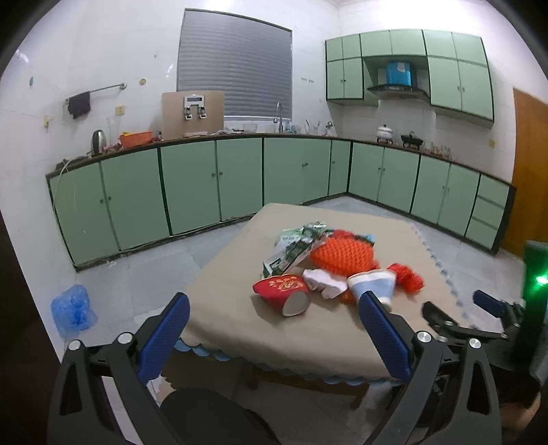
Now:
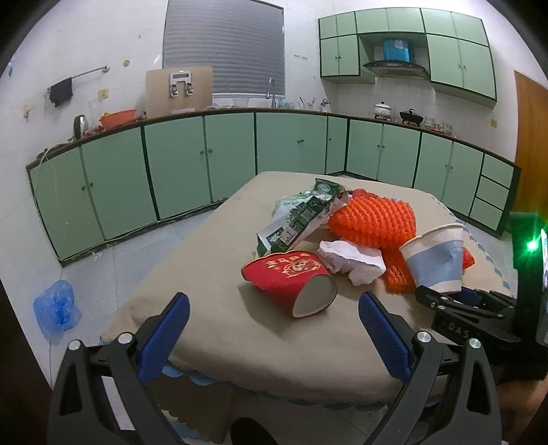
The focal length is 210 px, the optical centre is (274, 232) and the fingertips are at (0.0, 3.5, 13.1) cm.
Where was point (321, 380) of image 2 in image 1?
[298, 354]
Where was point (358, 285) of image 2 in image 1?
[325, 299]
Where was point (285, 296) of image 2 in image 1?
[278, 303]
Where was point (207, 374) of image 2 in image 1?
[226, 353]
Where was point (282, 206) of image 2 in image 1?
[281, 241]
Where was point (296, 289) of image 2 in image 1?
[284, 298]
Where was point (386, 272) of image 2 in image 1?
[344, 293]
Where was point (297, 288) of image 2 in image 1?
[285, 298]
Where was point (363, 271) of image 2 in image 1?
[330, 290]
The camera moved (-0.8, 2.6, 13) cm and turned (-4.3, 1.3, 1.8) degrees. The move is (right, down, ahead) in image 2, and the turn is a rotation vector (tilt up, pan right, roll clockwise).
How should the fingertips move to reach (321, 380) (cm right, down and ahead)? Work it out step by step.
In image 1: (298, 354)
Lens distortion: too large to triangulate
Depth ≈ 14.1 cm
Right of the camera ≈ 3.9 cm
Down from the camera ≈ 12.4 cm
Offset = (right, down, depth) - fingertips = (3.9, 12.4, 14.1) - (0.0, 3.5, 13.1) = (3.9, 8.9, 1.0) cm
Between the fingers? no
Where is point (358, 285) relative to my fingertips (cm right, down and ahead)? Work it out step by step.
In image 1: (325, 299)
Lens distortion: small
With the camera's turn undone = (325, 299) rotated by (4.3, -1.3, -1.8) degrees = (321, 280)
Parallax in x = 321 - 358 = -37 px
Pixels from centre = 321 - 274 = 47 px
Depth = (focal length · move right - pixels from centre · move ahead) / parallax = (210 · (-0.8) - 47 · 13) / (-37) = (-168 - 611) / (-37) = -779 / (-37) = 21.1 cm
Right of the camera ≈ 9.1 cm
Down from the camera ≈ 5.8 cm
Offset = (right, down, depth) - fingertips = (9.1, 5.8, 21.1) - (0.0, 3.5, 13.1) = (9.1, 2.3, 8.0) cm
Between the fingers? no
